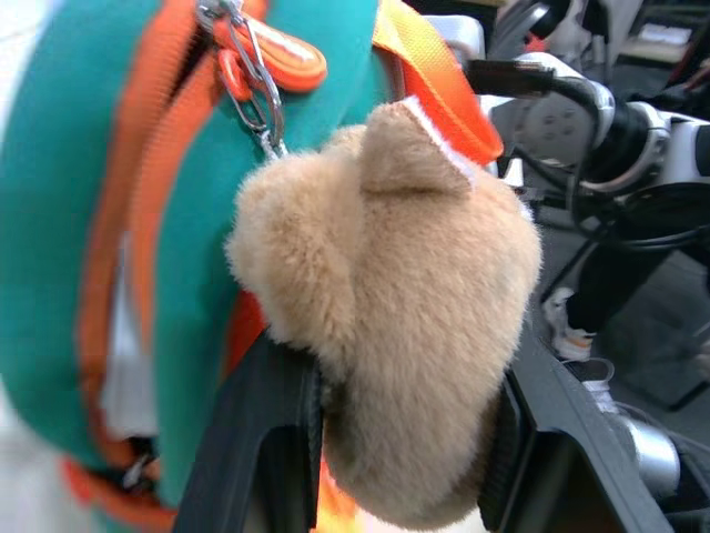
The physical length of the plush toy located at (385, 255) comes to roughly 0.057 meters.
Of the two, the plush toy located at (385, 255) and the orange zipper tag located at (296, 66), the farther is the orange zipper tag.
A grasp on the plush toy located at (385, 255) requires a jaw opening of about 0.040 meters.
